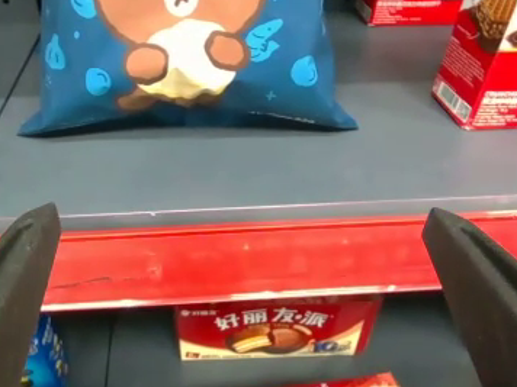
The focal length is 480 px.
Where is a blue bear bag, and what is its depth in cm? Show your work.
Pixel: (176, 50)
Edges: (39, 55), (331, 55)
Size in the image = 331 - 39 = 292 px
True size ≈ 17.4 cm
Distance from the camera = focal length * true size / size in the image = 480 * 17.4 / 292 = 28.6 cm
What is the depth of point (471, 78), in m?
0.30
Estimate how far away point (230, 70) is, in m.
0.28
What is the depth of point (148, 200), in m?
0.25
